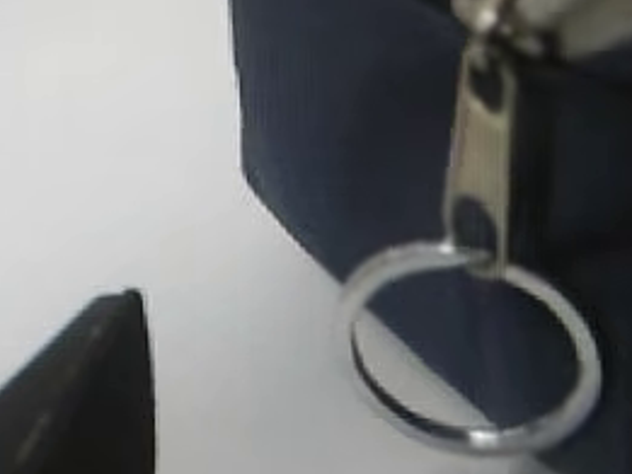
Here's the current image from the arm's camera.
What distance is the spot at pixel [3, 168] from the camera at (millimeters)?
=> 253 mm
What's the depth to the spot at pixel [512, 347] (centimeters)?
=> 15.0 cm
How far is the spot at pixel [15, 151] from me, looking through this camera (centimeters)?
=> 25.6 cm
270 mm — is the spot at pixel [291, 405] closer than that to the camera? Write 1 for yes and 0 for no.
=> 1
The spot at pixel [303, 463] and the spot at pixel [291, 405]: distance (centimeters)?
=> 1.1 cm
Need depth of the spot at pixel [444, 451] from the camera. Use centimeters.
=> 19.1 cm
